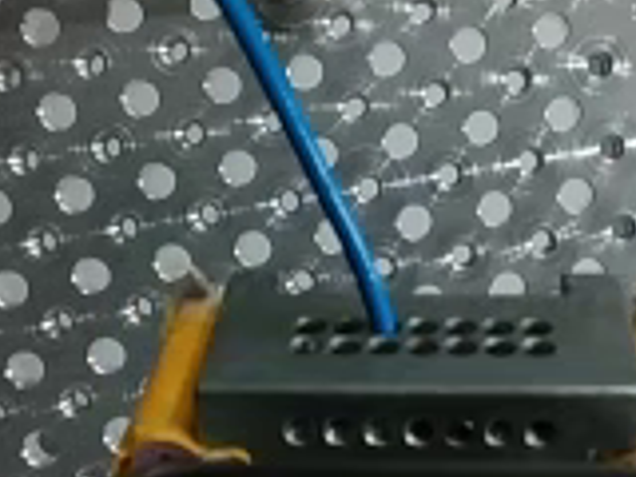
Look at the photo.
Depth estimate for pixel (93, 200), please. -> approximately 30.4 cm
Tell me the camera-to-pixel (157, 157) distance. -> approximately 30.3 cm
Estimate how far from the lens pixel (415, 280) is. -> approximately 32.1 cm
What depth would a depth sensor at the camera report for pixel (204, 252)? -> approximately 30.5 cm
